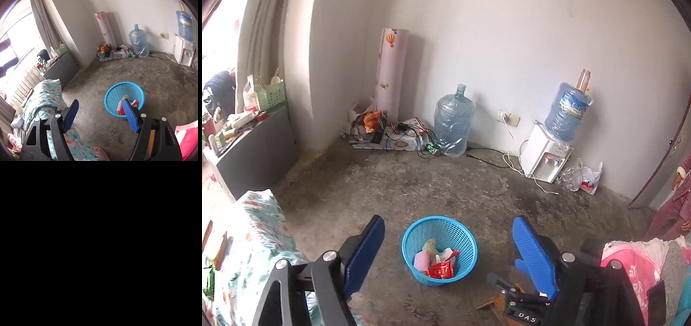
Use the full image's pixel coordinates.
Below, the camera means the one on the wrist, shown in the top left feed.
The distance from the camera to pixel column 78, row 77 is 118.7 centimetres.
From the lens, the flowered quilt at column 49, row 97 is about 32.2 centimetres away.
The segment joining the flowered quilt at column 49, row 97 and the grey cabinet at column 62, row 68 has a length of 87.0 centimetres.
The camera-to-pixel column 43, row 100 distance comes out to 27.2 centimetres.
